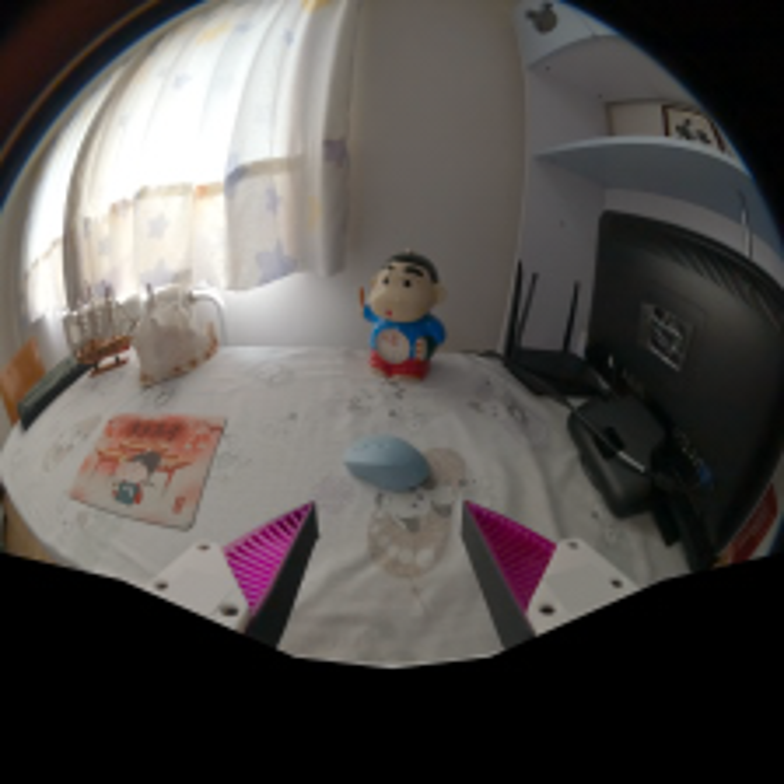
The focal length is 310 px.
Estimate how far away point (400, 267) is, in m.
0.454
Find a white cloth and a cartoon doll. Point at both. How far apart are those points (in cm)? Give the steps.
White cloth: at (390, 582), depth ≈ 24.4 cm
Cartoon doll: at (404, 337), depth ≈ 50.5 cm
Difference across the image ≈ 26.7 cm
Depth difference = 50.5 − 24.4 = 26.1 cm
Straight-line distance = √(difference across the image² + depth difference²) = √(26.7² + 26.1²) = 37.3 cm
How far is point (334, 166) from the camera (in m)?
0.544
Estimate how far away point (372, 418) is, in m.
0.451
